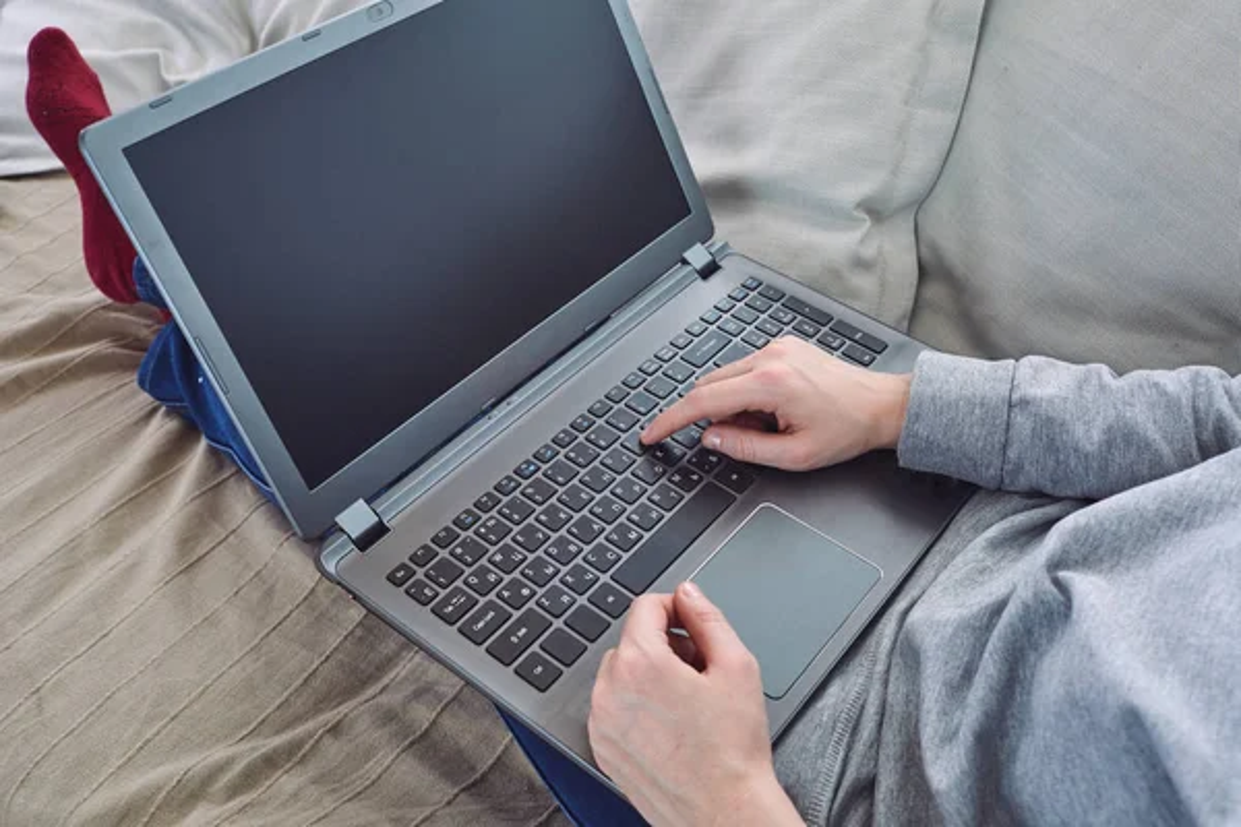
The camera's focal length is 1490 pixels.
The camera is separated from the touchpad at (784, 592) by 896 mm.
From the viewpoint of this photo, the keyboard key at (673, 538) is 918 mm away.
The depth offset of point (689, 319) relative to point (1041, 474) is 156 mm.
The camera sees the laptop keyboard at (607, 499) at a depth of 938 mm.
Between the touchpad at (784, 592) and the keyboard key at (673, 538), the distance is 76 mm.
